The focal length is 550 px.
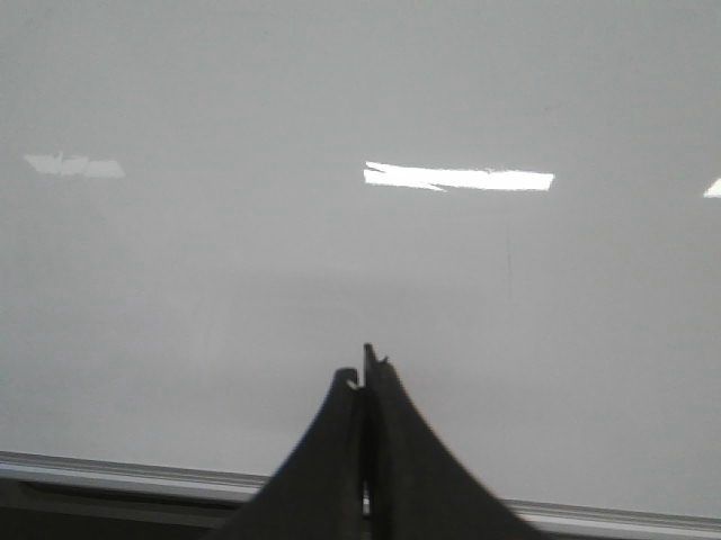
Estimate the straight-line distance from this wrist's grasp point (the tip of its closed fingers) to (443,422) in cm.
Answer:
25.4

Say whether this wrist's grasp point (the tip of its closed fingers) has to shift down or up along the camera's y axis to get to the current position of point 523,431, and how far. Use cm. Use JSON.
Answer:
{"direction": "down", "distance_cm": 7.7}

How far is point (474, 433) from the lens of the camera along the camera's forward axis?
353 mm

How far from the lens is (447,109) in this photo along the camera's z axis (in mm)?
344

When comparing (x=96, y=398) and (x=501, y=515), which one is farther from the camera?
(x=96, y=398)

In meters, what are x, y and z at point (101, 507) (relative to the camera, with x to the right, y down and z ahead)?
(-0.173, 0.171, 0.381)

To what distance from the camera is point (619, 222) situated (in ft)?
1.109

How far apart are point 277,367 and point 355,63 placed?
7.88 inches

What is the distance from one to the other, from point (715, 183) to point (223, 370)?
1.066 feet

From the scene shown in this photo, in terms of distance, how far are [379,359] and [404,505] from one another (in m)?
0.291

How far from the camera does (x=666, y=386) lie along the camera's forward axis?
34.0cm

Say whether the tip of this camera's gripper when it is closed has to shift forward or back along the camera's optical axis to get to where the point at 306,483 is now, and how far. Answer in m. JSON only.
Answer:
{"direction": "back", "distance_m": 0.043}

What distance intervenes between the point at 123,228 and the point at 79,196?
0.119 ft

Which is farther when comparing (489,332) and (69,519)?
(69,519)

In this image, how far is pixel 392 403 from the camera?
0.095m

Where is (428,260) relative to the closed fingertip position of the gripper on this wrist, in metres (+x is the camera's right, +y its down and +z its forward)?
(0.042, -0.030, 0.233)

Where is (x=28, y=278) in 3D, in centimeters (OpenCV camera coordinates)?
(-22.0, 1.4, 37.5)

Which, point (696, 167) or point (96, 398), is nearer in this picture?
point (696, 167)

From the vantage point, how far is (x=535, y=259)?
34.4 centimetres

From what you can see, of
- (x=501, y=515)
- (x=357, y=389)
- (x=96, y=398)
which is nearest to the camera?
(x=501, y=515)

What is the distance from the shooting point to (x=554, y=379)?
34.6 cm

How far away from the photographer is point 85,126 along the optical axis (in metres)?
0.365

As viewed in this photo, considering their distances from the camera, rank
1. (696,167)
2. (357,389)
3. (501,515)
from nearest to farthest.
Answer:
(501,515) → (357,389) → (696,167)

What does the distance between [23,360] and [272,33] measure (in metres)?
0.274

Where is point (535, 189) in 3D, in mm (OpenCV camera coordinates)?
(110, -41, 342)

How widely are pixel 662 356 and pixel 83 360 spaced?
37.0 centimetres

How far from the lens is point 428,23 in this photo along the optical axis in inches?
13.50
